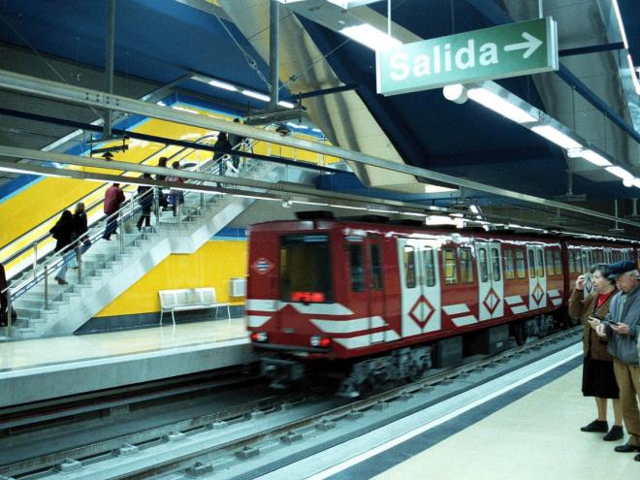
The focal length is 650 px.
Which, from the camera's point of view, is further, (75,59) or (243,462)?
(75,59)

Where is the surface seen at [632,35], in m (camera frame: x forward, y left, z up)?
(12.63, -5.92, 3.88)

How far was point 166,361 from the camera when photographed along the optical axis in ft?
31.1

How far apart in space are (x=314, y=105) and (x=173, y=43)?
3801 mm

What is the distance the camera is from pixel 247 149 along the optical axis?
63.1 ft

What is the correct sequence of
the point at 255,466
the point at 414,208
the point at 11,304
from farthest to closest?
the point at 414,208, the point at 11,304, the point at 255,466

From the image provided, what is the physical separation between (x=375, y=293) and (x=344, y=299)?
28.8 inches

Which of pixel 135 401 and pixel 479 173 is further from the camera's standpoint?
pixel 479 173

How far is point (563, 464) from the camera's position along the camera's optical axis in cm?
545

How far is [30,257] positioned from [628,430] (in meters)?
13.0

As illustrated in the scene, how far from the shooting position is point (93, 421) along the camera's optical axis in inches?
342

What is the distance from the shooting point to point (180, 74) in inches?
651

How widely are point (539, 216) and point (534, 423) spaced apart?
92.4 feet

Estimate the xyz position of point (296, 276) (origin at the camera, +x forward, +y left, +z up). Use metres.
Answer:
(9.28, 0.34, -0.53)

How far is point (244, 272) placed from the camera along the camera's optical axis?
721 inches

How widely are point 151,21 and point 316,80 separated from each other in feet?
11.7

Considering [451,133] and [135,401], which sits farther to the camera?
[451,133]

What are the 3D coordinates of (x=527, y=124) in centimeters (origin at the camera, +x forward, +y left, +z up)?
(759, -237, 133)

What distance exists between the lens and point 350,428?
8.41 m

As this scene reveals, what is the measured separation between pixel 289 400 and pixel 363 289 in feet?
7.18

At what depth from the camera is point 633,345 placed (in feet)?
18.0

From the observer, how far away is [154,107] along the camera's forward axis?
6192 millimetres

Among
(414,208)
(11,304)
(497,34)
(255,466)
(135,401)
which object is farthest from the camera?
(414,208)
